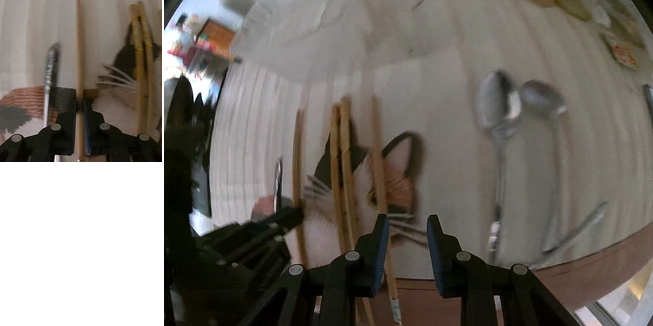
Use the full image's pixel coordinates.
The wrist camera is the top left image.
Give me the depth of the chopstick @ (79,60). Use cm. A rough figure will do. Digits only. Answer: 13
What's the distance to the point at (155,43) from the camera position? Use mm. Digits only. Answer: 124
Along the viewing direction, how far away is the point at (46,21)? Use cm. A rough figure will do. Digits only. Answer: 12
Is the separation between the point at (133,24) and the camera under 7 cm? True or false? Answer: false
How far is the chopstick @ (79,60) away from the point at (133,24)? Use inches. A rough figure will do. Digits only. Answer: 3
